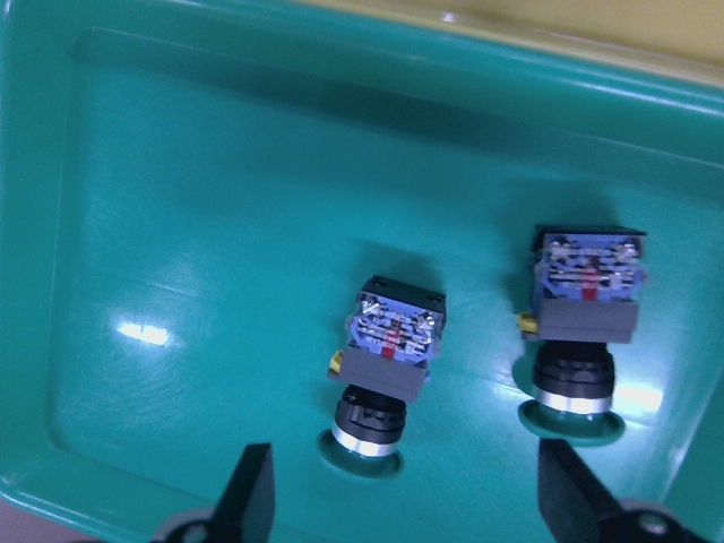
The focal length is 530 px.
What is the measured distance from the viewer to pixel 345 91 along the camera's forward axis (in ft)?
0.695

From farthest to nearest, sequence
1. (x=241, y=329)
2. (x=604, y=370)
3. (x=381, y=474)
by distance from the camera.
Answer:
1. (x=241, y=329)
2. (x=381, y=474)
3. (x=604, y=370)

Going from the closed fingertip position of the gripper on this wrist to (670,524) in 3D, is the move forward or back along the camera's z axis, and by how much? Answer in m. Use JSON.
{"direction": "back", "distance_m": 0.054}

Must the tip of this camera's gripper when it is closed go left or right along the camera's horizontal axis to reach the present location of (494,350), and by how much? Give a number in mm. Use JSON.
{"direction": "right", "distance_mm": 44}

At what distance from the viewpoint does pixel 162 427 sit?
0.257 meters

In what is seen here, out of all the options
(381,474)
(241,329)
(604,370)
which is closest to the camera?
(604,370)

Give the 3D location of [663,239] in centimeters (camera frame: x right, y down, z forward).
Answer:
(11.6, -1.3, 20.3)

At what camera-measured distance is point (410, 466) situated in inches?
9.47

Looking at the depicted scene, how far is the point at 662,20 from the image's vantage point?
0.191 m

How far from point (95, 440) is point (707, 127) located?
0.298m

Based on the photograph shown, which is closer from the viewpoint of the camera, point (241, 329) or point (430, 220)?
point (430, 220)

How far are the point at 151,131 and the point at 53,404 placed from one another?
14.9 centimetres

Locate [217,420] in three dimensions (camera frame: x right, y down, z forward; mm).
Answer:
(-70, 71, 252)

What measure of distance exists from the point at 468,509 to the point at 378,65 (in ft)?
0.638

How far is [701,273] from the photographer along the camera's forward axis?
0.667ft

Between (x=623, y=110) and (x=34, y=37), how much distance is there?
22.9cm

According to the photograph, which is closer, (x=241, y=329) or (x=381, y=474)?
(x=381, y=474)

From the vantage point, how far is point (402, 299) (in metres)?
0.202

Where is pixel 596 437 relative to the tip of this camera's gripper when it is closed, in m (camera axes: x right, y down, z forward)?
(0.074, 0.003, 0.033)

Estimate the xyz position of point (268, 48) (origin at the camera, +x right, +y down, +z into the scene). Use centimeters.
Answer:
(-3.6, -8.5, 19.9)

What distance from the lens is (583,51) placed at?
7.63 inches

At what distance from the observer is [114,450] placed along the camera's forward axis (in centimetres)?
26.4

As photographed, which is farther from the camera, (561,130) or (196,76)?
(196,76)

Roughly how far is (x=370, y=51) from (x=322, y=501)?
0.654 feet

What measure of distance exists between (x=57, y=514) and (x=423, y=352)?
0.204 meters

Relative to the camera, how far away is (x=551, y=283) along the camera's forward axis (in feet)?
0.609

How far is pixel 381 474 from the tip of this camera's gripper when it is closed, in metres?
0.060
